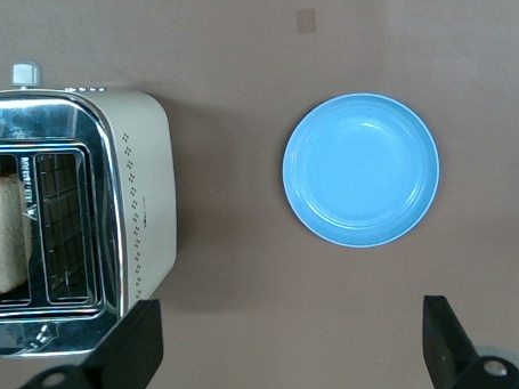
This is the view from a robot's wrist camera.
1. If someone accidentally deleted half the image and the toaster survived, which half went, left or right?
right
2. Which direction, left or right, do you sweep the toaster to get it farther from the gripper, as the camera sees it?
left
